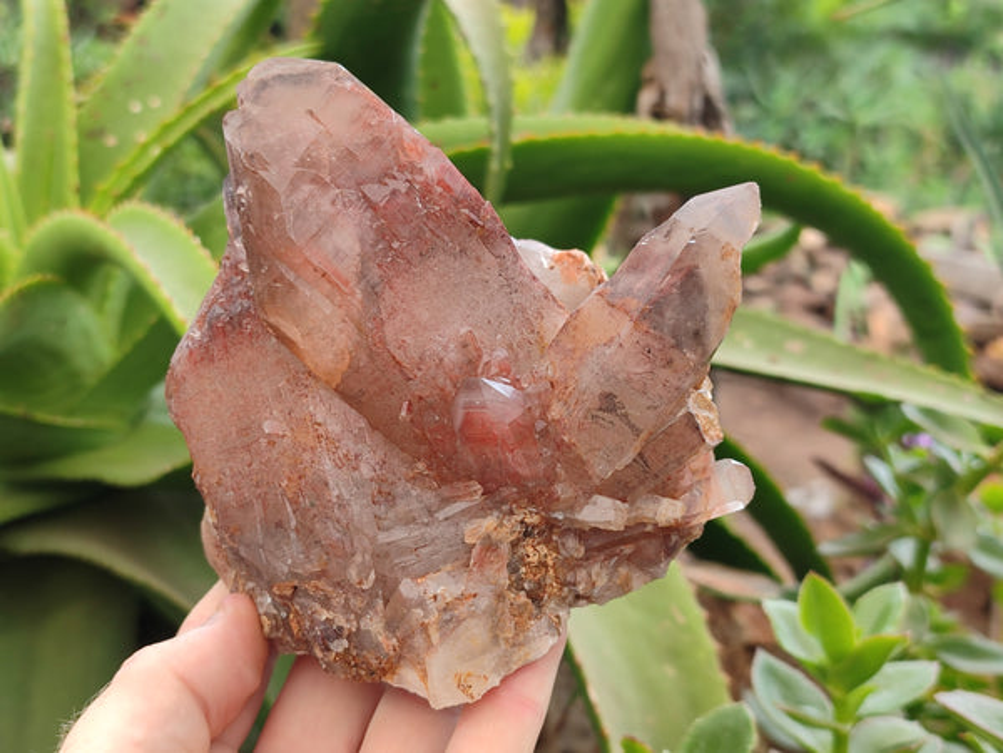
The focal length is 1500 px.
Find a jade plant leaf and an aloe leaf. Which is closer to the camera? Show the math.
Jade plant leaf: pixel (826, 618), depth: about 56.3 cm
Aloe leaf: pixel (702, 171), depth: about 72.7 cm
Comparison: 56.3 < 72.7
Closer to the camera: jade plant leaf
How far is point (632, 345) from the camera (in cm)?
50.3
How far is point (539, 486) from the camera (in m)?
0.52
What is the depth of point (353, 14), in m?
0.78
